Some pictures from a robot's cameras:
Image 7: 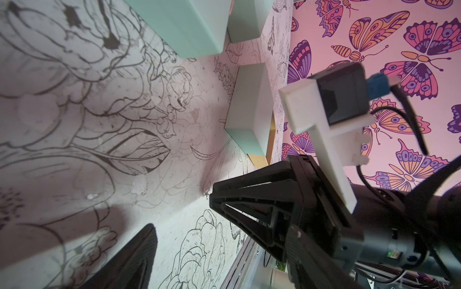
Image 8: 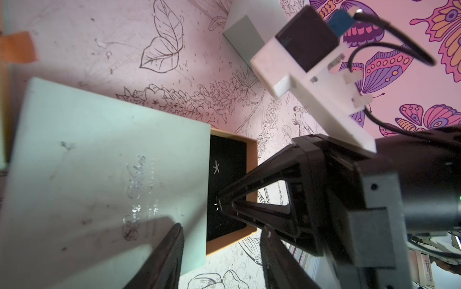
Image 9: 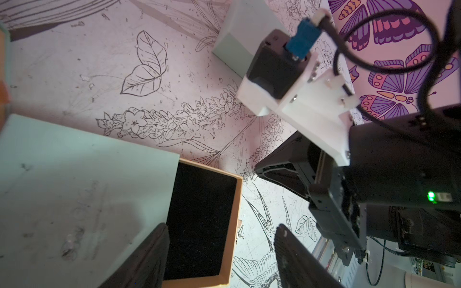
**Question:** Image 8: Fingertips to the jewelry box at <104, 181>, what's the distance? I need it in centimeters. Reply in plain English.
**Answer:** I estimate 6.7 centimeters.

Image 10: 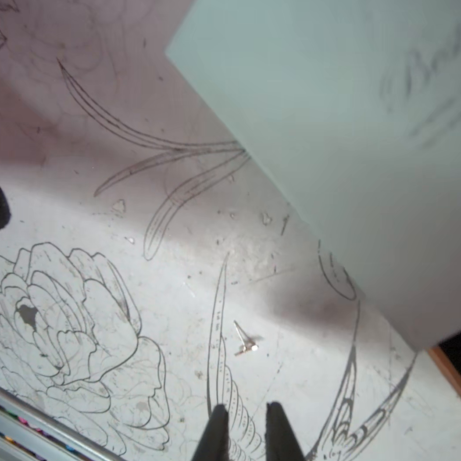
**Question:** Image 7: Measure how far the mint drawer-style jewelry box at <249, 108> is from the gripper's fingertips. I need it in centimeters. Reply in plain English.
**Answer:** roughly 14.0 centimeters

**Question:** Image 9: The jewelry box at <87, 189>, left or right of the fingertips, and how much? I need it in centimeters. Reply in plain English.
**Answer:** Approximately 7.8 centimeters to the left.

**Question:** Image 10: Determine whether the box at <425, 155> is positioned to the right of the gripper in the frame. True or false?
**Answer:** true

